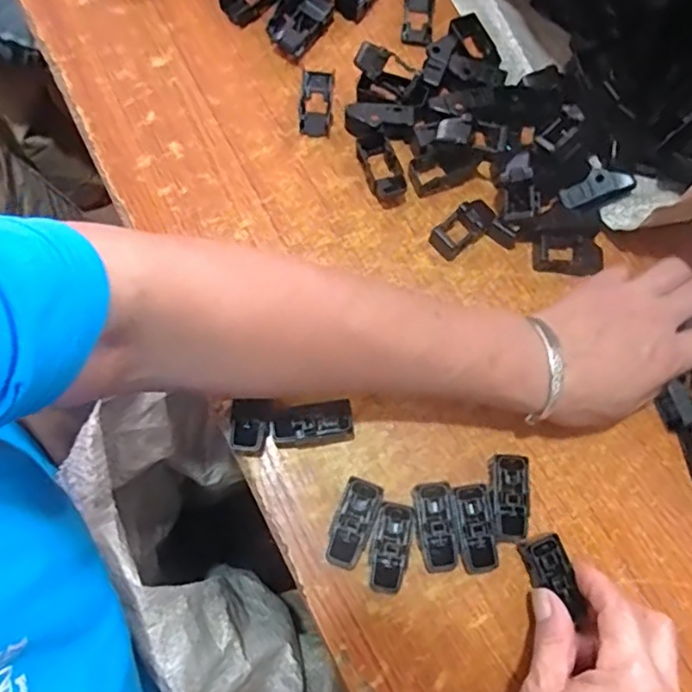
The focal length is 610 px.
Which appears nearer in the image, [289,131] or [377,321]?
[377,321]

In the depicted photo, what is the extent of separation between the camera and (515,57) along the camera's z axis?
0.461 metres

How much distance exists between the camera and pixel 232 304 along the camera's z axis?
0.956 ft

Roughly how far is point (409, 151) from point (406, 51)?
0.292ft

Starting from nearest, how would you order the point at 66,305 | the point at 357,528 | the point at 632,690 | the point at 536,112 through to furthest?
1. the point at 66,305
2. the point at 632,690
3. the point at 357,528
4. the point at 536,112

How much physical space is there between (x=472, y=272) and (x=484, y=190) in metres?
0.065

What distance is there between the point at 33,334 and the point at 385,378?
0.167m

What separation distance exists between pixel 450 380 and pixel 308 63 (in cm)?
27.9

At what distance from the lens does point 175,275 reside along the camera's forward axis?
27.8 centimetres

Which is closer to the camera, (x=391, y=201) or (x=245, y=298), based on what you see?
(x=245, y=298)

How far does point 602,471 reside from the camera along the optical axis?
1.284 feet

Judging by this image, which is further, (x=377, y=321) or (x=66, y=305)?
(x=377, y=321)

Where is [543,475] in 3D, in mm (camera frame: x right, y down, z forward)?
(127, 83, 388)

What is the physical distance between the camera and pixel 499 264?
1.409 feet

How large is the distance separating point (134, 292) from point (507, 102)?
0.300 m

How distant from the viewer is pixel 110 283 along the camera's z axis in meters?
0.266

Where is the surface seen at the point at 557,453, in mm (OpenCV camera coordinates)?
(139, 70, 394)

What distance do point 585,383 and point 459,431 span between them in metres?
0.088

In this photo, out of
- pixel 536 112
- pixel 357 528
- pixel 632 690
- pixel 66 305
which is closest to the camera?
pixel 66 305

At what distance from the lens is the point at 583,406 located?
0.348m

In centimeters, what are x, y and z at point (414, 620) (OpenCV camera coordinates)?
(4.1, 16.4, 36.3)

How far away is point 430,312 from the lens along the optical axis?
1.094ft

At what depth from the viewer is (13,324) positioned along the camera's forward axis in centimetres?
22.3
